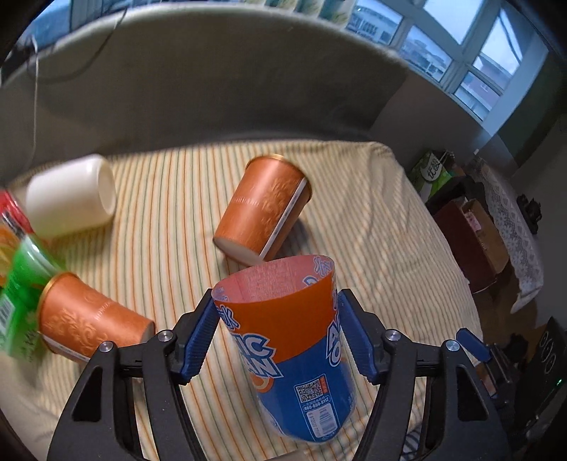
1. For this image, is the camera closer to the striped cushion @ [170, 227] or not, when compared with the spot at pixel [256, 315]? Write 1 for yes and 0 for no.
0
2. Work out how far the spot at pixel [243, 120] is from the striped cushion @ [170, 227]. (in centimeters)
21.2 centimeters
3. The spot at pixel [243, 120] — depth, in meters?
0.308 meters
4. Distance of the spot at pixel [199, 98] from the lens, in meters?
0.248 meters
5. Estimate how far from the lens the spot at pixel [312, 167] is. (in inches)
11.3 inches
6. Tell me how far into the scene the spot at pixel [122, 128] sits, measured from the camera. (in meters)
0.227 meters
